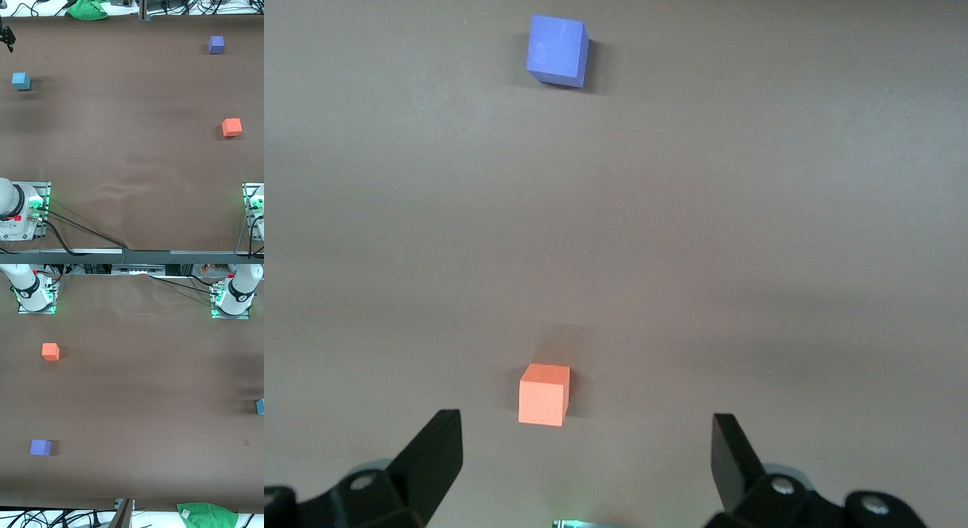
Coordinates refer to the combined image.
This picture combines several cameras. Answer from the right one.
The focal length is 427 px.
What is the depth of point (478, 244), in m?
0.60
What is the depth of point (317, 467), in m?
0.68
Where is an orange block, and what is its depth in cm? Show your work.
Location: (545, 393)
Endpoints: (542, 425), (546, 364)
Size in the image = sqrt((546 - 542)^2 + (425 - 364)^2) = 61 px
Physical size ≈ 8.5 cm
Distance from the camera = focal length * physical size / size in the image = 427 * 8.5 / 61 = 59.5 cm
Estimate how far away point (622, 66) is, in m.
0.54
